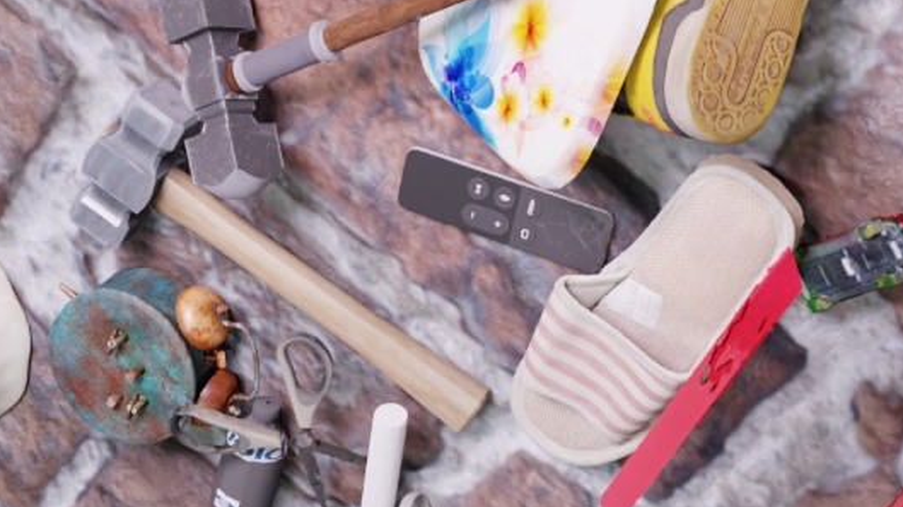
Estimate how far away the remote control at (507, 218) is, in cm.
103.4
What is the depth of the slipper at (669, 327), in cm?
99.6
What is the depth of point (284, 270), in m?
1.06
